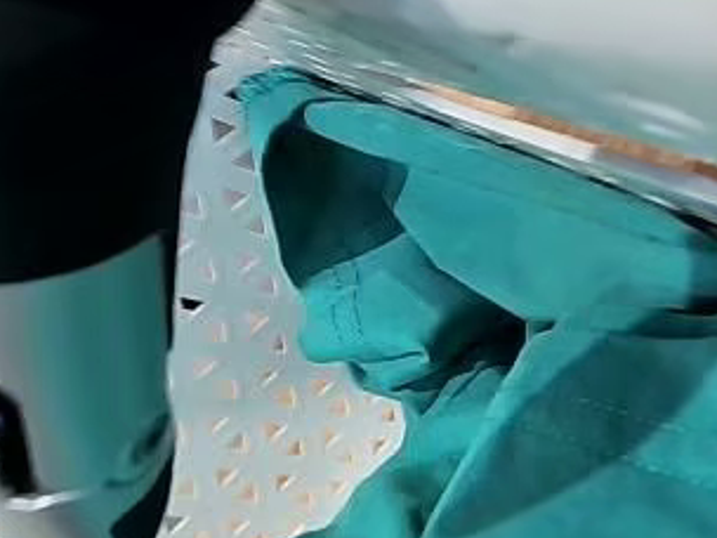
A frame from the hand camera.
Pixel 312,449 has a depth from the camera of 221 mm.
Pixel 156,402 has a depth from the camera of 79 mm.
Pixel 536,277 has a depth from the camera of 127 mm.
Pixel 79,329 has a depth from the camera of 68 mm.
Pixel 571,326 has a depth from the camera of 115 mm.
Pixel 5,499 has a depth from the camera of 78 mm.
